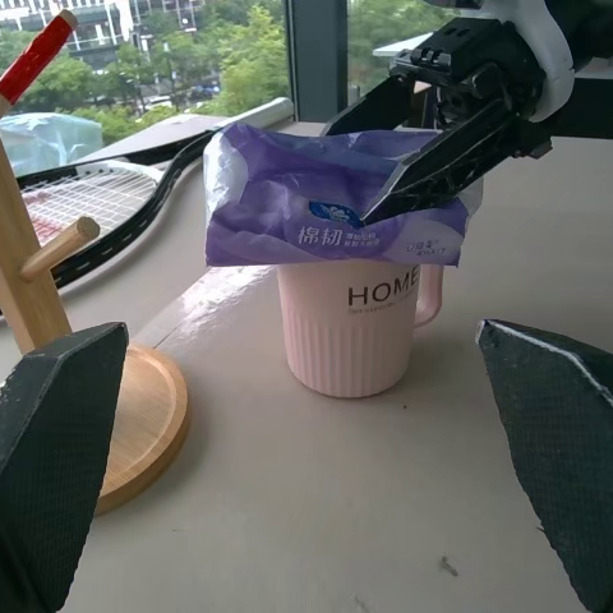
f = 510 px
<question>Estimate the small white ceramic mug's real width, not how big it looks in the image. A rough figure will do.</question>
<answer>3 inches.</answer>
